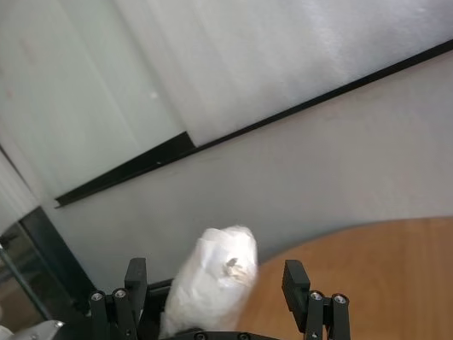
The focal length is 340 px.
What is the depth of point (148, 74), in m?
0.810
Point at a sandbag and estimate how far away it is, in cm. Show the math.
Location: (211, 268)
Opposite edges: (193, 327), (239, 225)
Apparent span = sqrt((239 - 193)^2 + (327 - 225)^2) = 112 px
Real span ≈ 6.7 cm
Depth = focal length * real span / apparent span = 340 * 6.7 / 112 = 20.3 cm
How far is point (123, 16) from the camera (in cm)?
72.2
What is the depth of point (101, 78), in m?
0.966
